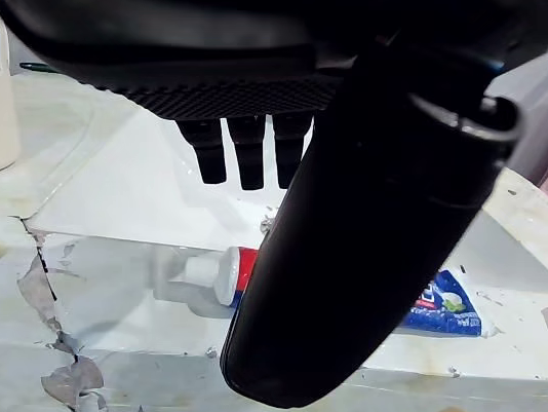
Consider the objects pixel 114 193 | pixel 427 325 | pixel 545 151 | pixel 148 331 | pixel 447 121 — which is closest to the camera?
pixel 447 121

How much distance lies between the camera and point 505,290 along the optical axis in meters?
0.254

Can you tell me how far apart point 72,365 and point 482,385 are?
0.234 metres

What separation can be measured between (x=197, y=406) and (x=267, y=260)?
0.577 ft

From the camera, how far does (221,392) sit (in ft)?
0.596

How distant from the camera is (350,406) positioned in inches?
7.68

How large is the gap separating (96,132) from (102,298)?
0.766ft

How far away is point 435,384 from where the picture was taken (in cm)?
18.4

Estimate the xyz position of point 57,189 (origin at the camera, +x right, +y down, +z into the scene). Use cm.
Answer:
(-15.9, -1.2, 23.4)

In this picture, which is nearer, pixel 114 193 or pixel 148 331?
pixel 148 331

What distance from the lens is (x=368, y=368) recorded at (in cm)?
17.3

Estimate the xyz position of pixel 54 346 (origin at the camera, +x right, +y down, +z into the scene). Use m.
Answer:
(-0.106, 0.068, 0.155)

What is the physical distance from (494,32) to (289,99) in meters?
0.038

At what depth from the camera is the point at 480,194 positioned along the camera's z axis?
44mm

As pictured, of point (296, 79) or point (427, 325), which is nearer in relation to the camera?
point (296, 79)

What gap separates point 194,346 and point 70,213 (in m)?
0.131

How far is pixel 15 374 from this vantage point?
0.164 m

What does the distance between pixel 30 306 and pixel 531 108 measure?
830 mm

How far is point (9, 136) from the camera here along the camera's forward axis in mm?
237

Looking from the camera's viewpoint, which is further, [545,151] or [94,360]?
[545,151]

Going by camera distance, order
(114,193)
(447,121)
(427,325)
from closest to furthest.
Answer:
(447,121) → (427,325) → (114,193)

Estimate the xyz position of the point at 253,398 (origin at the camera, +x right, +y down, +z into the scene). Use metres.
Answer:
(-0.004, 0.043, 0.071)

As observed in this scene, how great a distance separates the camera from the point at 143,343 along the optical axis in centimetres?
15.4
